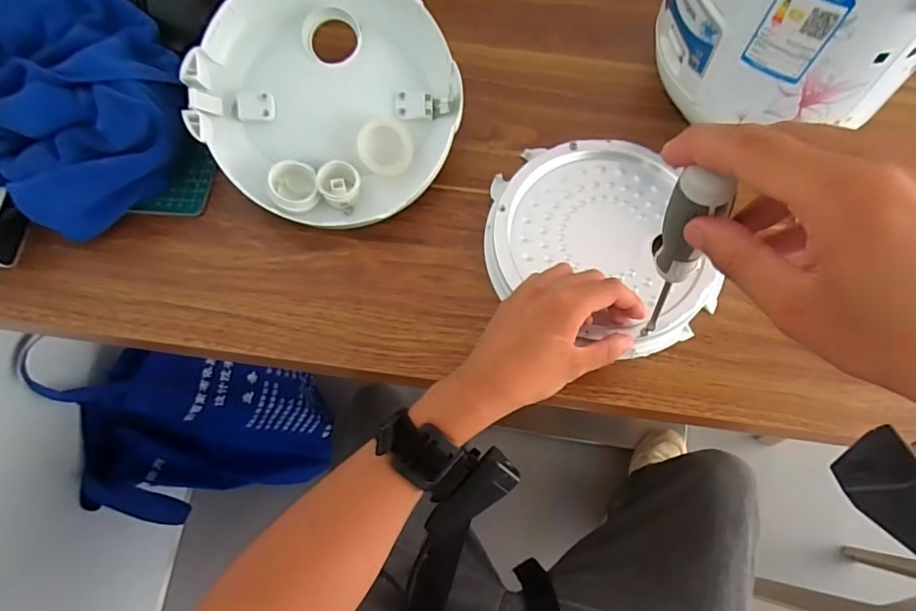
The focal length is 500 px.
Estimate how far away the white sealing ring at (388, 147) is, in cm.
42.5
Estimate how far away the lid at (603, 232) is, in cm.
41.5
